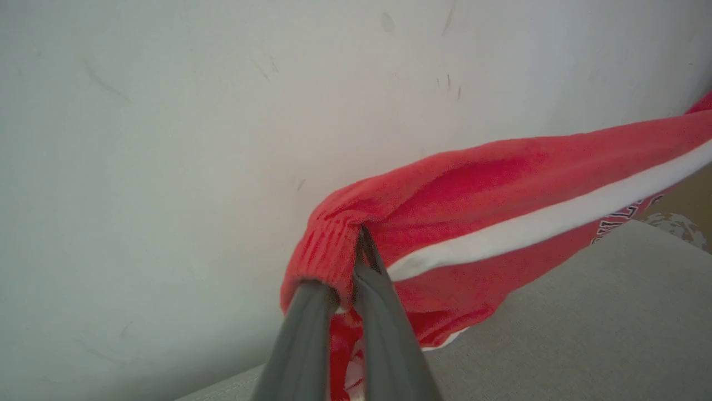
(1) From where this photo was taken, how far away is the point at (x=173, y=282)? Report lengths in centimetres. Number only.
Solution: 29.8
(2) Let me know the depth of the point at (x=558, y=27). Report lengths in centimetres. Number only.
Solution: 32.0
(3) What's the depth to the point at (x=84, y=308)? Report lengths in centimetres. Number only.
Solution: 26.9
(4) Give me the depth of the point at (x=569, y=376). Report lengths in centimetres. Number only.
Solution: 23.1
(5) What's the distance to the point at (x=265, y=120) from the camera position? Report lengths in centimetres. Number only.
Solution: 24.3
